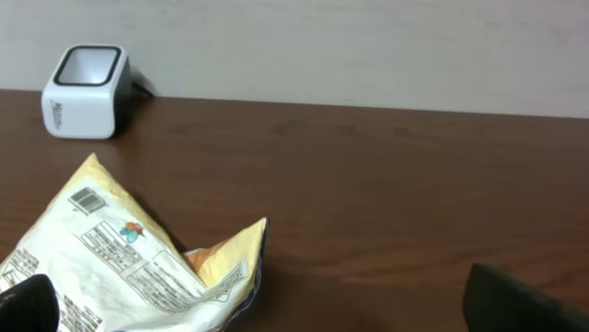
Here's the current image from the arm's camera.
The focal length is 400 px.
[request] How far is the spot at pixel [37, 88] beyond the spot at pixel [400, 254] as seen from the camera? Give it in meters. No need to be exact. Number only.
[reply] 0.23
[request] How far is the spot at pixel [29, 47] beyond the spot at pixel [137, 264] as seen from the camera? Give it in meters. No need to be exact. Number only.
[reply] 0.31
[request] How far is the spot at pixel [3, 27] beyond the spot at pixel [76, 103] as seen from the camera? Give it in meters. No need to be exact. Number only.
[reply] 0.09
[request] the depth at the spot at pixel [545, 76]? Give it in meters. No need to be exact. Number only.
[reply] 0.59
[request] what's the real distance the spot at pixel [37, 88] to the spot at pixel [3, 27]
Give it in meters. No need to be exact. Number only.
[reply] 0.10
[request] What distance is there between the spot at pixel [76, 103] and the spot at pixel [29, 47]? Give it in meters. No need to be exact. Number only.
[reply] 0.20
